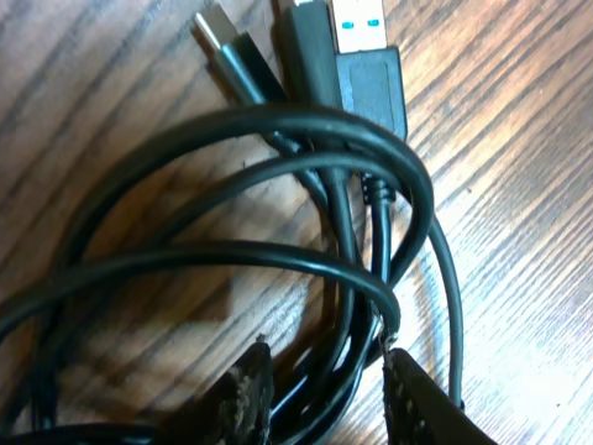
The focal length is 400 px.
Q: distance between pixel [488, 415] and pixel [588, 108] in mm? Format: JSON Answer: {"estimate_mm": 123}
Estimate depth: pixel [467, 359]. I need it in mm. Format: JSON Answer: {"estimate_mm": 143}
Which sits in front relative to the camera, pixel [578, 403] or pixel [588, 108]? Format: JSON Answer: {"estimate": "pixel [588, 108]"}
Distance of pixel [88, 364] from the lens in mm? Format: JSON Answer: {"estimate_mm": 102}
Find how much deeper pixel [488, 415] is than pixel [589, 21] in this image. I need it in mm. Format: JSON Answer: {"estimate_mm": 45}
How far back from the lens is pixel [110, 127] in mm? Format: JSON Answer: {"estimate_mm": 87}
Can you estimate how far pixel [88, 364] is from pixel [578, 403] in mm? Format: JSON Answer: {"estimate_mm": 204}
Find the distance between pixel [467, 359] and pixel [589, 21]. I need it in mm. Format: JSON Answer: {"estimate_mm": 118}
